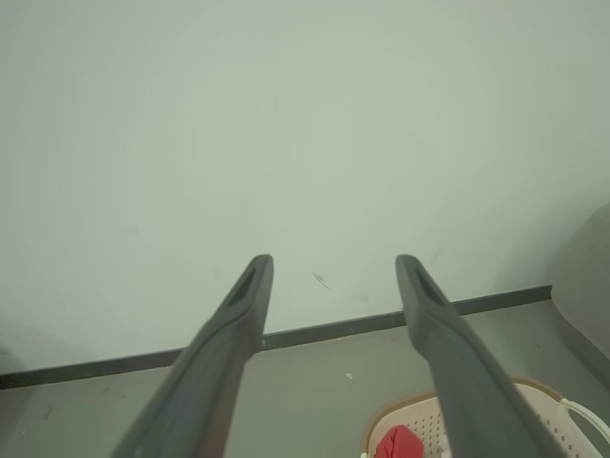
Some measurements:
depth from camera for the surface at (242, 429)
Looking through the camera, the surface at (242, 429) is about 57.9 centimeters away.
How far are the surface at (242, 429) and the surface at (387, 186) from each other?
Going straight from the surface at (242, 429) to the surface at (387, 186) covers 51.7 centimeters.
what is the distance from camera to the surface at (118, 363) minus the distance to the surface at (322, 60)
Along the optical axis, the surface at (118, 363) is offset behind the surface at (322, 60) by 27.7 centimeters.
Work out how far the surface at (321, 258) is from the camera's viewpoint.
The camera sees the surface at (321, 258) at a depth of 63.5 centimeters.
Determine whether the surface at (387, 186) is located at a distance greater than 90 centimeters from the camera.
nope
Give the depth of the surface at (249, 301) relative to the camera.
The surface at (249, 301) lies at roughly 8.8 centimeters from the camera.
